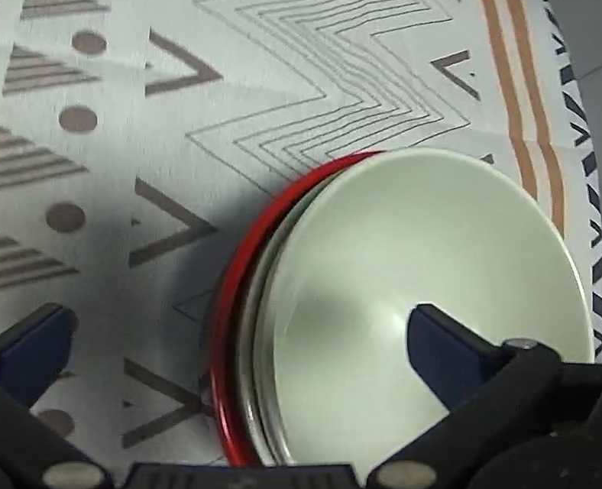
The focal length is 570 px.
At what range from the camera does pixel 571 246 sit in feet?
1.295

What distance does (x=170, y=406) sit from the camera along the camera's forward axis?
0.820 feet

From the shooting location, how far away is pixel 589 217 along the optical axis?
0.407m

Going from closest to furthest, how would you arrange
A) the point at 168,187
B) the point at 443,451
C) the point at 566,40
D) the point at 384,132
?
the point at 443,451 < the point at 168,187 < the point at 384,132 < the point at 566,40

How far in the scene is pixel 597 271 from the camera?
1.327ft

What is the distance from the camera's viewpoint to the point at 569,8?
0.772 metres

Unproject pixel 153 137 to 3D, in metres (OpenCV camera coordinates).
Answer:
(-0.071, -0.051, 0.265)

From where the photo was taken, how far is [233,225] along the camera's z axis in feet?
0.912

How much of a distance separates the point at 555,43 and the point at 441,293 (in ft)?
1.026

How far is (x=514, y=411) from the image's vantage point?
82 millimetres

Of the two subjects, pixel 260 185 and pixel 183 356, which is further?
pixel 260 185

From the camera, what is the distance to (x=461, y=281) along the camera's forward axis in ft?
0.816

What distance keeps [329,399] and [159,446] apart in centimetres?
8.0

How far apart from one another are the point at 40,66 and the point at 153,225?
0.312 feet

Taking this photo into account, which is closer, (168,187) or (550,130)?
(168,187)

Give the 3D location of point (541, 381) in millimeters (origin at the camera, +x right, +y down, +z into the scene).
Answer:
(41, 24, 90)

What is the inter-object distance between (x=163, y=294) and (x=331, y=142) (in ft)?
0.411

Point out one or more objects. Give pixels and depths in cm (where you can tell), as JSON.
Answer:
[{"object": "red plate", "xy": [239, 277]}, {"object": "pale green bowl", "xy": [407, 277], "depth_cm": 25.0}]
